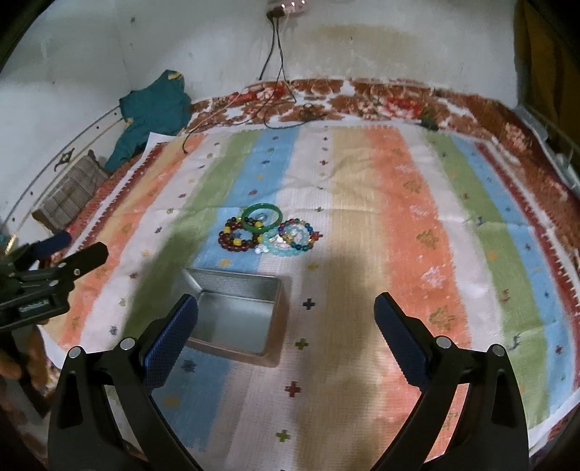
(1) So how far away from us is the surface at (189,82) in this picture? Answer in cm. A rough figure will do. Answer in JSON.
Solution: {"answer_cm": 86}
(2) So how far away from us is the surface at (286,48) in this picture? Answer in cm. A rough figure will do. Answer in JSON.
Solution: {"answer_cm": 70}
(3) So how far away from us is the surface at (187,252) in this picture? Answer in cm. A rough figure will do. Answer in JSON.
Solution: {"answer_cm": 37}
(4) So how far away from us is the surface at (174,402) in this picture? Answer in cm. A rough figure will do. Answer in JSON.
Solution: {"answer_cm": 20}
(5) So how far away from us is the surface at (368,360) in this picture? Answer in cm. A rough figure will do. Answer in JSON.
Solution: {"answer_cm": 22}
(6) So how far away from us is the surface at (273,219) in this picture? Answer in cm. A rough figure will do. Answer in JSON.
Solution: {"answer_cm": 39}
